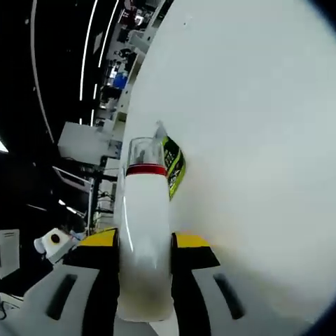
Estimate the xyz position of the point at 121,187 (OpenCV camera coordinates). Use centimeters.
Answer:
(-19.2, 8.1, 59.5)

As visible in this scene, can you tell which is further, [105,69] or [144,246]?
[105,69]

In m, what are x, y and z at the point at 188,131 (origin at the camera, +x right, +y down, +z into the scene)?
(0.027, -0.046, 0.188)

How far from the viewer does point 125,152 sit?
665 millimetres

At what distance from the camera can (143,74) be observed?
658mm

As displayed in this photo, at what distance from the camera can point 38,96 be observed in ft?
6.651

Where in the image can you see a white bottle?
(145, 238)

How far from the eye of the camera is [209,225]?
124mm

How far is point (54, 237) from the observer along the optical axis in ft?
0.761

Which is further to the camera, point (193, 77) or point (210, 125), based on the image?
point (193, 77)

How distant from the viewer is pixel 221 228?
4.35 inches

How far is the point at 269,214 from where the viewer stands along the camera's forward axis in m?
0.076

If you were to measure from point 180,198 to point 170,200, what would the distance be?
1.04 inches

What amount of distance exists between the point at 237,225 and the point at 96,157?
4.796 metres

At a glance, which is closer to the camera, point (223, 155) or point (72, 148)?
point (223, 155)

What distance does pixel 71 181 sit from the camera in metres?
0.828

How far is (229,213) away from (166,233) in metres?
0.052

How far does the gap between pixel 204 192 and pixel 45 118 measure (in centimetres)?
426.0
